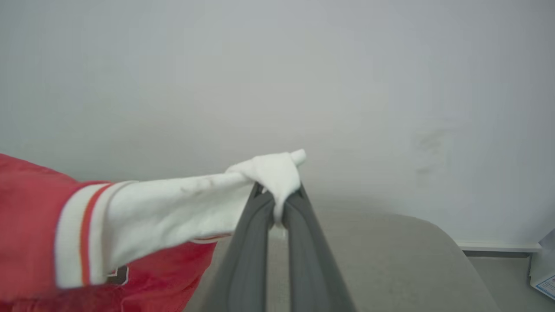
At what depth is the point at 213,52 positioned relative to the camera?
0.428 metres

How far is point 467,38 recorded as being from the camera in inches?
14.93

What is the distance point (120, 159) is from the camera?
23.20 inches

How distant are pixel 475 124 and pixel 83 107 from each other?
928mm

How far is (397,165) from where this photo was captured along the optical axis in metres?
0.535

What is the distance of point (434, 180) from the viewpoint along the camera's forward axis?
54.9 centimetres

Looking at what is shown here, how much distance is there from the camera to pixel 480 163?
51.3cm

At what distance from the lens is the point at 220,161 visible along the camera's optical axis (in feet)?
1.862

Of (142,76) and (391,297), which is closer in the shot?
(391,297)

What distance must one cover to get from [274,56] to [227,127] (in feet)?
0.638

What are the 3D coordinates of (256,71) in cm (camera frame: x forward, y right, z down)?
(44.1, -4.1, -16.9)

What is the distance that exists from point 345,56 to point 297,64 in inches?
3.76

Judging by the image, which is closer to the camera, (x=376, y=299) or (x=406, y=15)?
(x=376, y=299)

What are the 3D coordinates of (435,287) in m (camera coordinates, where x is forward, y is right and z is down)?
(0.322, 0.253, 0.213)

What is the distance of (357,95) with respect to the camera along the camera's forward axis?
1.481 feet

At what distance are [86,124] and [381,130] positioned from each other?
2.420 feet

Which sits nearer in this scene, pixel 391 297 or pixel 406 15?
pixel 391 297
